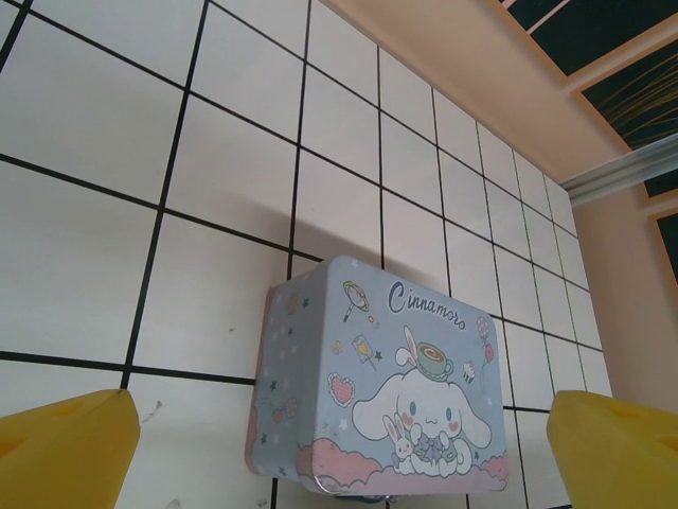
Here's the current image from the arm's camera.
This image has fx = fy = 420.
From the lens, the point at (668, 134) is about 69 centimetres away.
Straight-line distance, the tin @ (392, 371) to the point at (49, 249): 20 centimetres.
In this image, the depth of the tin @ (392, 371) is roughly 25 centimetres.
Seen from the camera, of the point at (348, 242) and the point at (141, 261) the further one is the point at (348, 242).
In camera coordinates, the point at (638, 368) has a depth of 66 centimetres.
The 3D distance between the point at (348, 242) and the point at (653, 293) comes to 60 centimetres.
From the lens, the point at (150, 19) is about 30 centimetres away.
